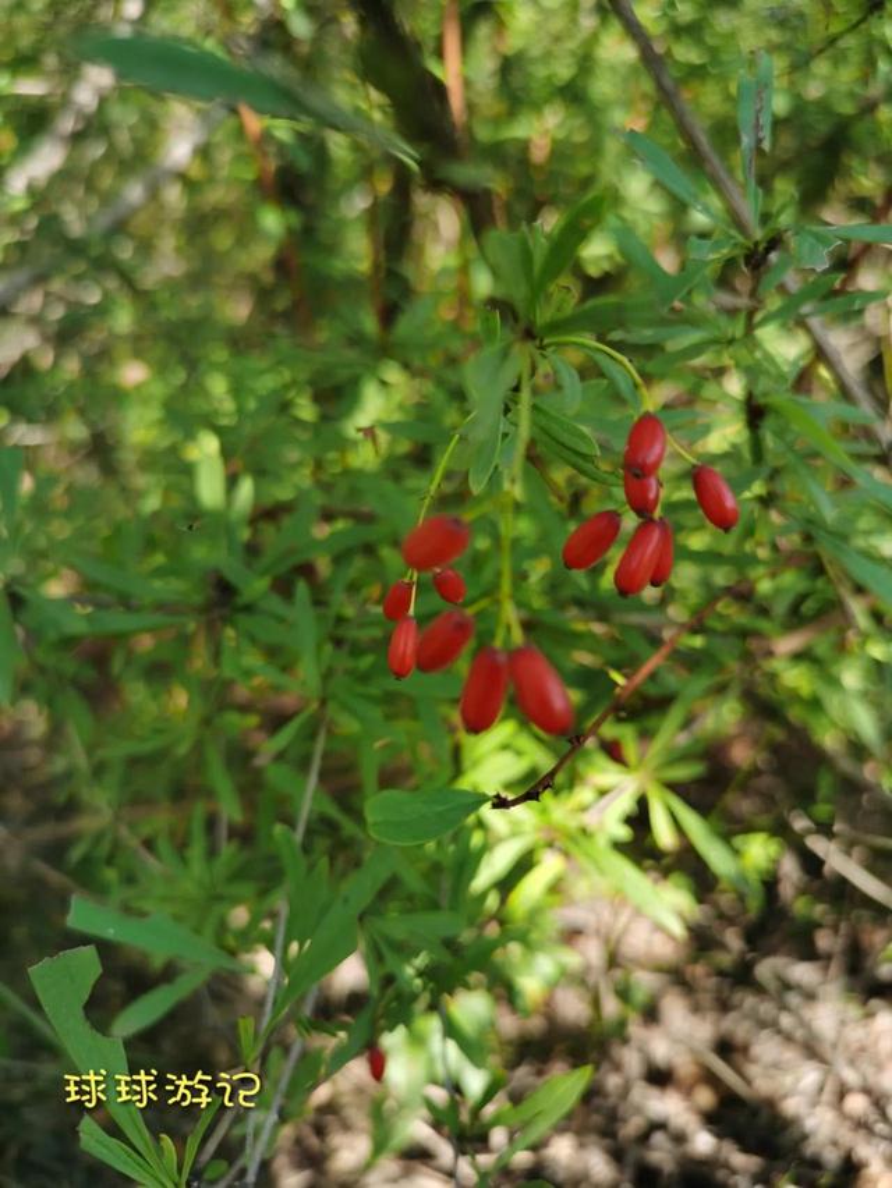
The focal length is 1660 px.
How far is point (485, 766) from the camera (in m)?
0.292
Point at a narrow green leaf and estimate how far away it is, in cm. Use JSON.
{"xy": [229, 84], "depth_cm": 15.5}
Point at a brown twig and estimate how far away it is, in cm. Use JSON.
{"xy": [619, 698], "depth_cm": 23.7}
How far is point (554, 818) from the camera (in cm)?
30.3
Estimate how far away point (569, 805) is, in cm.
30.8
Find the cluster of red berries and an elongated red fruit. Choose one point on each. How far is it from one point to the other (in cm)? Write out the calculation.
Cluster of red berries: at (576, 555), depth: about 19.6 cm
Elongated red fruit: at (484, 690), depth: about 18.3 cm
Offset across the image: about 1.9 cm
Depth offset = 19.6 - 18.3 = 1.3 cm
Straight-line distance = sqrt(offset across the image^2 + depth offset^2) = sqrt(1.9^2 + 1.3^2) = 2.3 cm
